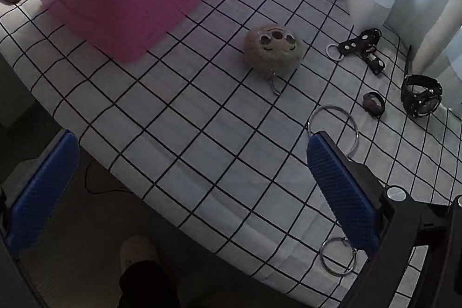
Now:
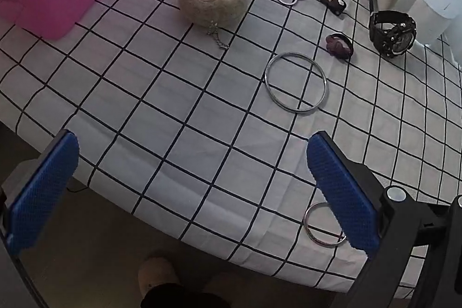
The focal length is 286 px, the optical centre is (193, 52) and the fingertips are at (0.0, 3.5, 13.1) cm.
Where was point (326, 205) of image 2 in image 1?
[341, 240]
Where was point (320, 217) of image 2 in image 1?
[334, 249]
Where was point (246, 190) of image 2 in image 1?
[278, 219]
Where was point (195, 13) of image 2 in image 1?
[258, 61]
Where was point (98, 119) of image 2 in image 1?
[162, 142]
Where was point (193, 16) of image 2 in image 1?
[255, 63]
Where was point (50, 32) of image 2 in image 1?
[123, 56]
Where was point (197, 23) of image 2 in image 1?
[257, 68]
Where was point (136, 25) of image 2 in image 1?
[203, 62]
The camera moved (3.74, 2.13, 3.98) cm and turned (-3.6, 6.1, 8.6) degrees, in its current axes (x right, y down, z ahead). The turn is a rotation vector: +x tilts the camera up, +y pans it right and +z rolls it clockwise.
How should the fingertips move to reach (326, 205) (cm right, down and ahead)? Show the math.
In image 1: (341, 240)
Lens distortion: too large to triangulate
Depth ≈ 22.2 cm
Right of the camera ≈ 12.6 cm
Down from the camera ≈ 14.5 cm
From the fingertips = (right, down, depth) - fingertips = (12.6, 14.5, 22.2) - (0.0, 3.5, 13.1) = (12.6, 11.0, 9.1) cm
Would the fingertips close on that exact spot? no
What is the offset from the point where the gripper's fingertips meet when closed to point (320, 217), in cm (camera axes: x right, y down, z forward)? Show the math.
In image 1: (334, 249)
Lens distortion: too large to triangulate
Depth ≈ 21.6 cm
Right of the camera ≈ 11.8 cm
Down from the camera ≈ 15.4 cm
From the fingertips = (right, down, depth) - fingertips = (11.8, 15.4, 21.6) - (0.0, 3.5, 13.1) = (11.8, 11.9, 8.5) cm
Would the fingertips close on that exact spot? no
